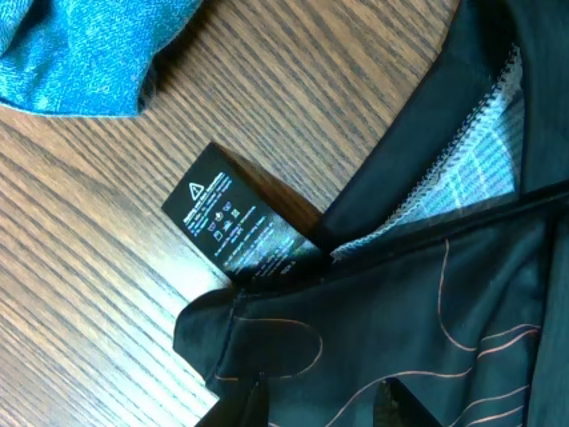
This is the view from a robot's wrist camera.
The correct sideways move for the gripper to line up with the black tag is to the left.
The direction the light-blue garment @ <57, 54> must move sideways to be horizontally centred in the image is right.
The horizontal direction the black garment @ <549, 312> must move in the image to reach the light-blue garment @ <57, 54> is left.
